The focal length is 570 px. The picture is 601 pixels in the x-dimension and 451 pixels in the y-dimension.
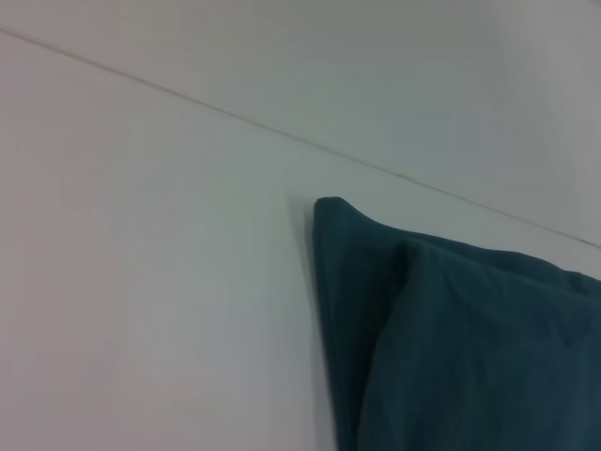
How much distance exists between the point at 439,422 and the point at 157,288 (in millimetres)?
123

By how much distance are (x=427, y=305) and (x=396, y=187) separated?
3.28 inches

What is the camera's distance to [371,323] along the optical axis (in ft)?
0.817

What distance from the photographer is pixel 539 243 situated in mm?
356

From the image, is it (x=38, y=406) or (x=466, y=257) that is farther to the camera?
(x=466, y=257)

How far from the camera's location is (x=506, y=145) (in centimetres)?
42.4

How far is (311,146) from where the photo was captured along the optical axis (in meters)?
0.314

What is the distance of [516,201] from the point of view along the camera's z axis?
1.236ft

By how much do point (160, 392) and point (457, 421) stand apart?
0.121 meters

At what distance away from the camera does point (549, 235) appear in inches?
14.52

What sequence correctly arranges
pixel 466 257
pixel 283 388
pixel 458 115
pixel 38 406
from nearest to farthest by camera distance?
pixel 38 406 → pixel 283 388 → pixel 466 257 → pixel 458 115

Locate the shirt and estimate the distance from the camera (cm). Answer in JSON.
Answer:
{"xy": [451, 339], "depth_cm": 25.7}

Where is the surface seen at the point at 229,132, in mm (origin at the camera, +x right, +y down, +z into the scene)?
(-33, -49, 290)

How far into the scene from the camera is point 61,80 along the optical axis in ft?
0.849

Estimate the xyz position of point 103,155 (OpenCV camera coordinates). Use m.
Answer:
(-0.080, -0.031, 0.242)

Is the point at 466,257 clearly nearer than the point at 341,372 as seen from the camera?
No

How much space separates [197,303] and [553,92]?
1.485ft

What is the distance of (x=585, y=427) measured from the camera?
253 millimetres
